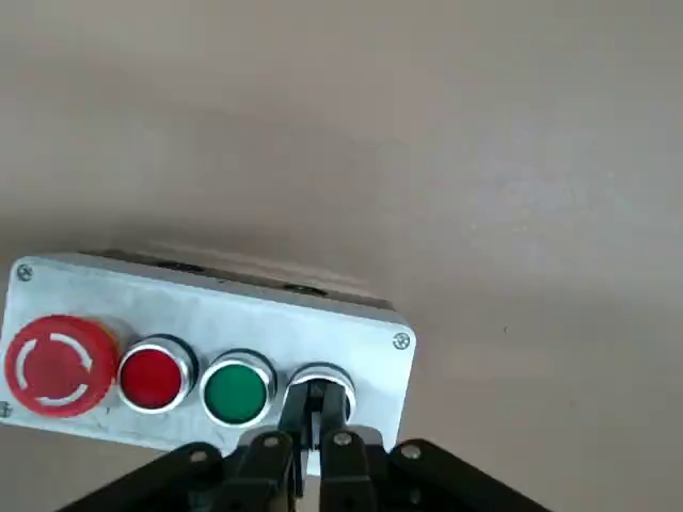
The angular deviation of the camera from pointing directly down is 5 deg.
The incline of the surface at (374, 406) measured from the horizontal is 3 deg.
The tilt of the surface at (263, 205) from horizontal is 0 deg.
